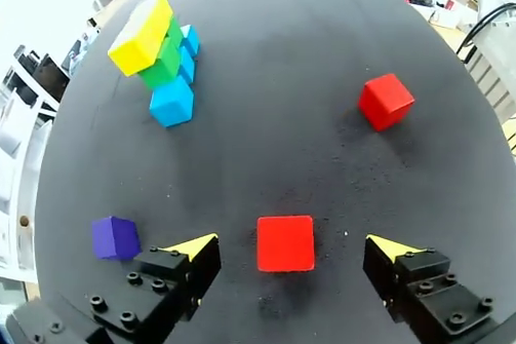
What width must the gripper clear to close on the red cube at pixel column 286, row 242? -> Maybe 30 millimetres.
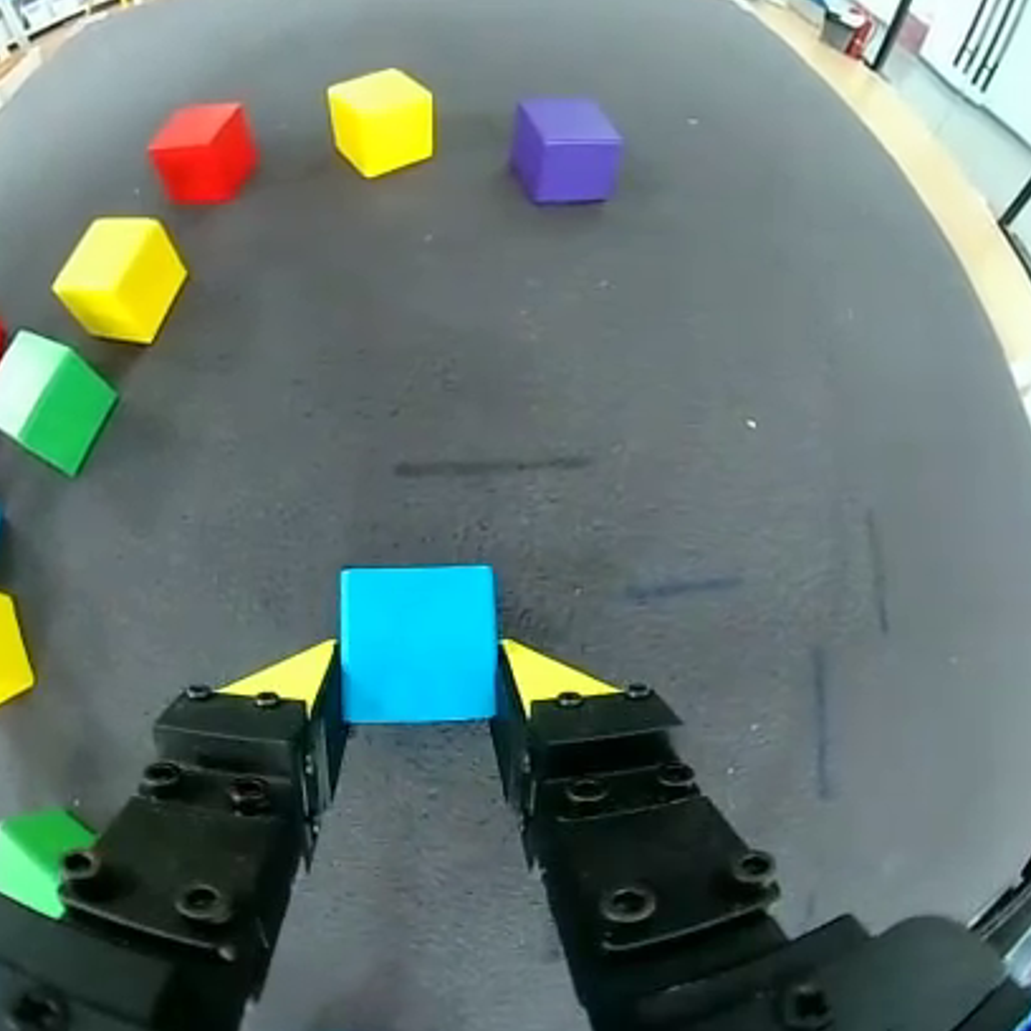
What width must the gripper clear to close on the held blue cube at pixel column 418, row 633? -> Maybe 31 millimetres.
